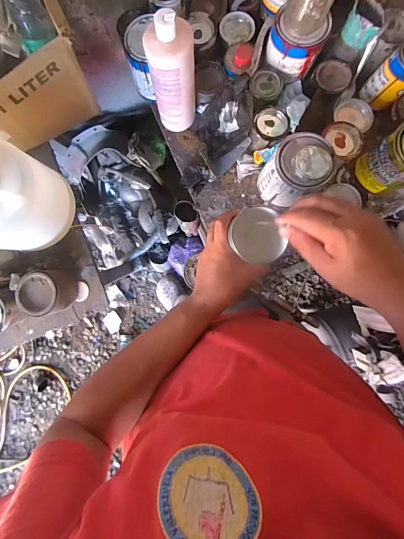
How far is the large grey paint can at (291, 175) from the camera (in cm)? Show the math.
Opposite edges: (259, 173), (335, 173)
Real size: about 14.4 cm
Size in pixels = 335 - 259 = 76 px
Focal length: about 290 px
Distance from the camera = focal length * real size / size in pixels = 290 * 14.4 / 76 = 54.9 cm
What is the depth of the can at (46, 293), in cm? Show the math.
Opposite edges: (13, 291), (78, 291)
Real size: about 11.3 cm
Size in pixels = 78 - 13 = 65 px
Distance from the camera = focal length * real size / size in pixels = 290 * 11.3 / 65 = 50.4 cm
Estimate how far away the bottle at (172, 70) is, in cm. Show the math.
Opposite edges: (167, 8), (170, 131)
Real size: about 22.3 cm
Size in pixels = sqrt((170 - 167)^2 + (131 - 8)^2) = 123 px
Distance from the camera = focal length * real size / size in pixels = 290 * 22.3 / 123 = 52.6 cm
